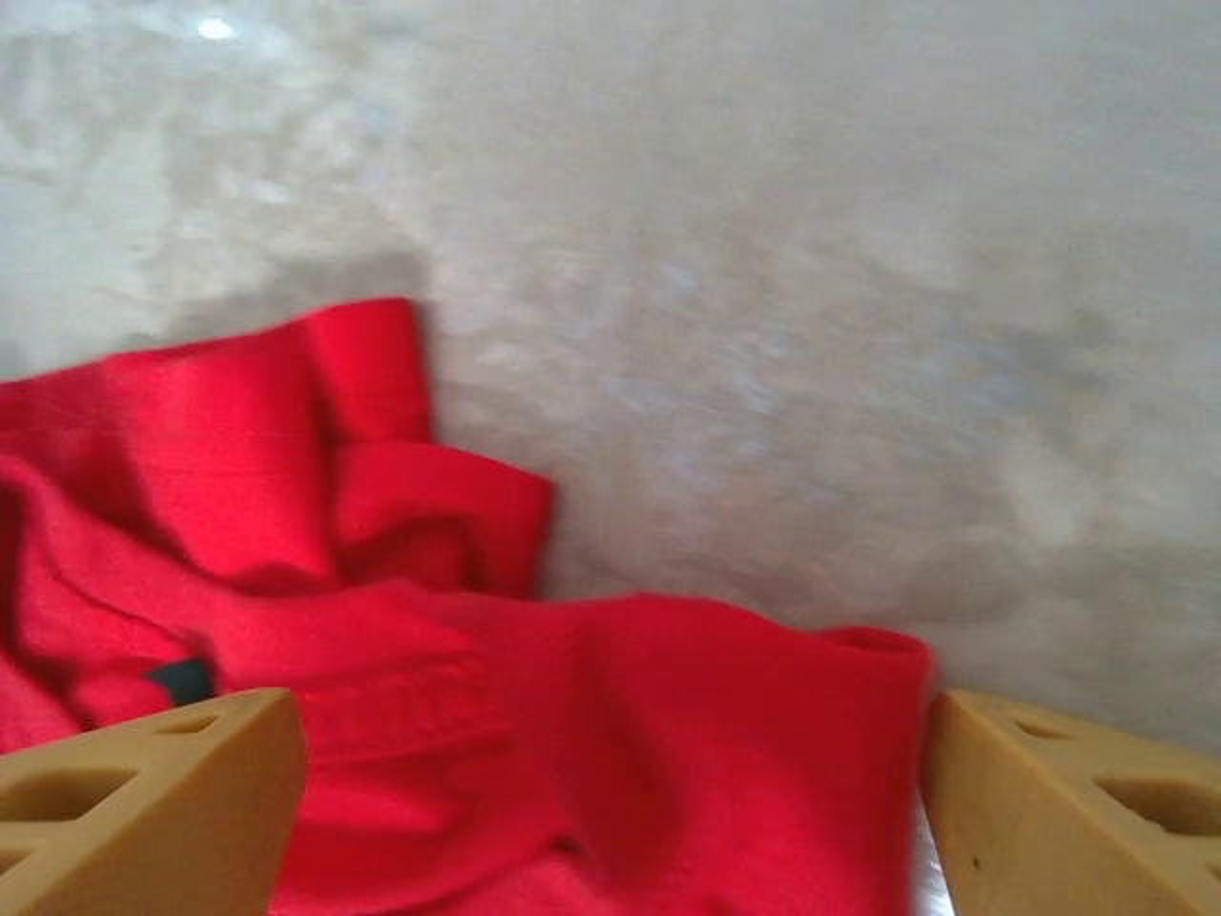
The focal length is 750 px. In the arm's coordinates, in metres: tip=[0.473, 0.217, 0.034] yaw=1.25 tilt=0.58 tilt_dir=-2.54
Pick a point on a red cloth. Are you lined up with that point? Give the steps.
Red cloth: at (243, 504)
Spot straight below the gripper: (626, 710)
Gap right in the picture ≈ -0.076 m
Gap up in the picture ≈ 0.020 m
Picture right, in the arm's axes = (cos(yaw), sin(yaw)) = (cos(1.25), sin(1.25)) = (0.315, 0.949)
Picture up, in the arm's axes = (-sin(yaw), cos(yaw)) = (-0.949, 0.315)
Move = gap right × picture right + gap up × picture up = -0.076 × (0.315, 0.949) + 0.020 × (-0.949, 0.315) = (-0.043, -0.066) m
Target = tip + move = (0.473, 0.217) + (-0.043, -0.066) = (0.430, 0.151) m
Distance to move = √((-0.043)² + (-0.066)²) = 0.079 m
Lined up (within 0.02 m)? 0.079 ≥ 0.02, so no
